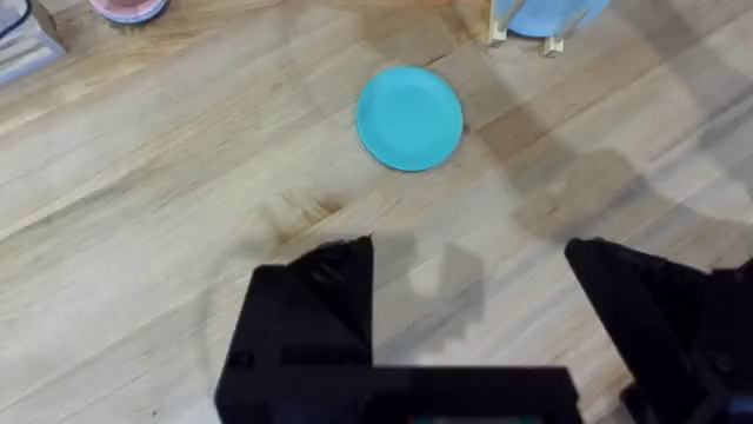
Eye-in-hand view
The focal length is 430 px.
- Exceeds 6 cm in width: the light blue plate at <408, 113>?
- Yes
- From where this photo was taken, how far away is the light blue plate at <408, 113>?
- 46.0 cm
